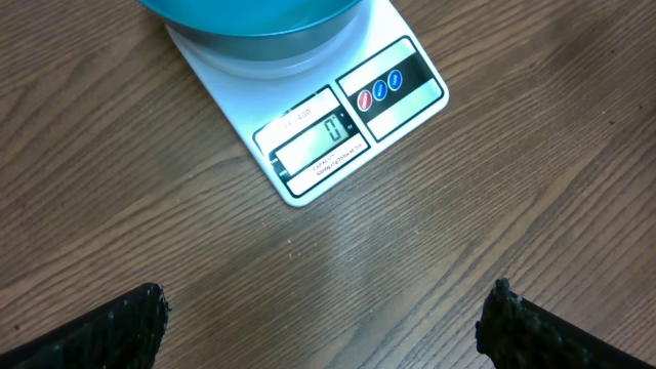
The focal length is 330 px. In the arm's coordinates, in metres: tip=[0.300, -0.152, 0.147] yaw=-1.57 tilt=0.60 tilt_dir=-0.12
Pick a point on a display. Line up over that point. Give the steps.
Display: at (326, 133)
Going straight down, the gripper lands at: (311, 260)
Gap right in the picture ≈ 0.009 m
Gap up in the picture ≈ 0.090 m
Picture right, in the arm's axes = (cos(yaw), sin(yaw)) = (cos(-1.57), sin(-1.57)) = (0.001, -1.000)
Picture up, in the arm's axes = (-sin(yaw), cos(yaw)) = (1.000, 0.001)
Move = gap right × picture right + gap up × picture up = 0.009 × (0.001, -1.000) + 0.090 × (1.000, 0.001) = (0.090, -0.009) m
Target = tip + move = (0.300, -0.152) + (0.090, -0.009) = (0.390, -0.161) m
Distance to move = √(0.090² + (-0.009)²) = 0.090 m
Lined up before the move (within 0.02 m)? 0.090 ≥ 0.02, so no
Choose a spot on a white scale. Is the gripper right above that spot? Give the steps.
White scale: at (320, 107)
Going straight down, the gripper lands at: (311, 260)
Gap right in the picture ≈ 0.004 m
Gap up in the picture ≈ 0.109 m
Picture right, in the arm's axes = (cos(yaw), sin(yaw)) = (cos(-1.57), sin(-1.57)) = (0.001, -1.000)
Picture up, in the arm's axes = (-sin(yaw), cos(yaw)) = (1.000, 0.001)
Move = gap right × picture right + gap up × picture up = 0.004 × (0.001, -1.000) + 0.109 × (1.000, 0.001) = (0.109, -0.004) m
Target = tip + move = (0.300, -0.152) + (0.109, -0.004) = (0.409, -0.156) m
Distance to move = √(0.109² + (-0.004)²) = 0.109 m
Lined up (within 0.02 m)? 0.109 ≥ 0.02, so no
